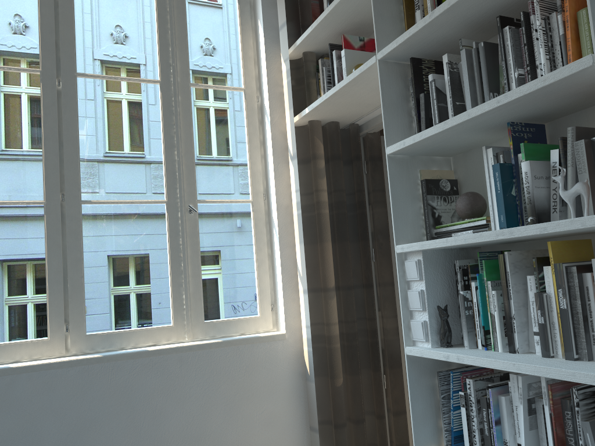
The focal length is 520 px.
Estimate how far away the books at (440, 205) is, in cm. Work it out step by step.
Opposite edges: (438, 178), (443, 236)
Real span ~ 22.3 cm
Span in the image = sqrt((443 - 438)**2 + (236 - 178)**2) = 58 px
Distance = focal length * real span / span in the image = 520 * 22.3 / 58 = 199.9 cm
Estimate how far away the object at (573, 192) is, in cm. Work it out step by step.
Opposite edges: (563, 168), (585, 215)
Real span ~ 13.4 cm
Span in the image = sqrt((585 - 563)**2 + (215 - 168)**2) = 52 px
Distance = focal length * real span / span in the image = 520 * 13.4 / 52 = 134.0 cm
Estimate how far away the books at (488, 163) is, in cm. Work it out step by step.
Opposite edges: (495, 146), (495, 229)
Real span ~ 27.1 cm
Span in the image = 229 - 146 = 83 px
Distance = focal length * real span / span in the image = 520 * 27.1 / 83 = 169.8 cm
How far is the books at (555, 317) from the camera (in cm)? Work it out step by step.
Opposite edges: (548, 265), (559, 358)
Real span ~ 26.7 cm
Span in the image = sqrt((559 - 548)**2 + (358 - 265)**2) = 94 px
Distance = focal length * real span / span in the image = 520 * 26.7 / 94 = 147.7 cm
